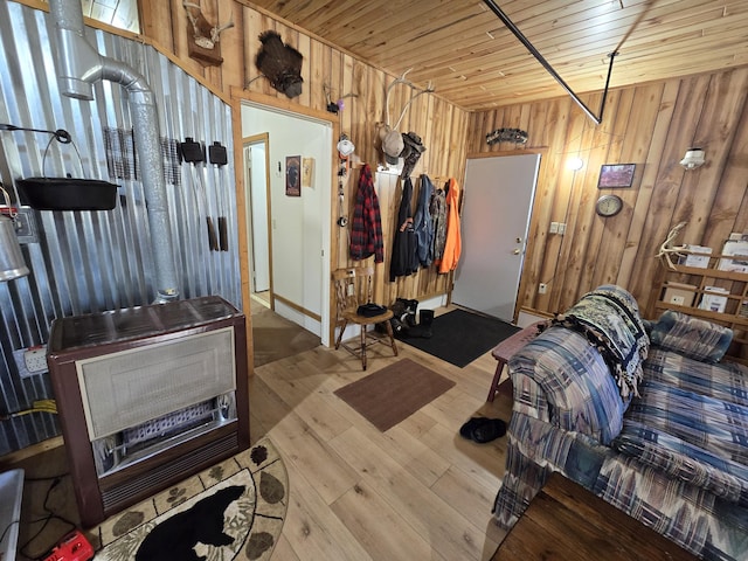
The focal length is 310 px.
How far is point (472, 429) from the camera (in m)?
2.043
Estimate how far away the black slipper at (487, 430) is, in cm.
201.0
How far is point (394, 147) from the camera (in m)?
2.895
